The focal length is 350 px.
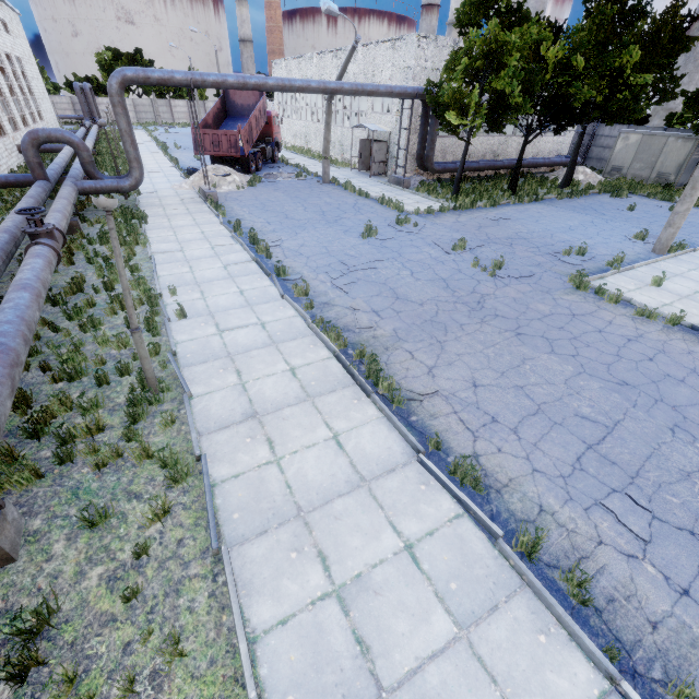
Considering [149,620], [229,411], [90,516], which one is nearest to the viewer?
[149,620]

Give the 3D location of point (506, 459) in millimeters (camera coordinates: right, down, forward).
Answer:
(2491, 1745, 5555)

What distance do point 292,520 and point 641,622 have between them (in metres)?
4.11

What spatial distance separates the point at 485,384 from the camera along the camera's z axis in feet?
23.0

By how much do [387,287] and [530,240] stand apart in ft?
27.1

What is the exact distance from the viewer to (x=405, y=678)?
3.39m

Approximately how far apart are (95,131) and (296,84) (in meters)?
30.8

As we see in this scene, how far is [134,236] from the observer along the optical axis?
500 inches

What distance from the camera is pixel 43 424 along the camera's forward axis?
18.0 ft

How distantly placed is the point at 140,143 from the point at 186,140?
240 inches

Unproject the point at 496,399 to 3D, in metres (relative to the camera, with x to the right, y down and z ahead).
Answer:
(2.81, 0.95, 6.69)

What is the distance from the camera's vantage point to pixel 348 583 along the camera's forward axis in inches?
158

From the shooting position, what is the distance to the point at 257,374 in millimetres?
7055

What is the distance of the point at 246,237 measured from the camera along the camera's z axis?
1374 cm

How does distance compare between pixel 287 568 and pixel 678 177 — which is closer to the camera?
pixel 287 568

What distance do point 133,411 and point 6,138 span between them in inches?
1171

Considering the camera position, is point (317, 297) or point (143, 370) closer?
point (143, 370)

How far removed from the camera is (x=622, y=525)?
15.5 feet

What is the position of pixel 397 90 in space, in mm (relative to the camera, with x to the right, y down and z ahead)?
(2659, -14519, 19562)

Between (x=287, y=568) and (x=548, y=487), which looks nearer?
(x=287, y=568)

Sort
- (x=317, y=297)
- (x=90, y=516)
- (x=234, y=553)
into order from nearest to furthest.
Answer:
(x=234, y=553)
(x=90, y=516)
(x=317, y=297)

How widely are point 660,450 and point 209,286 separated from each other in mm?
10830

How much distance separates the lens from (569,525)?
4699 mm
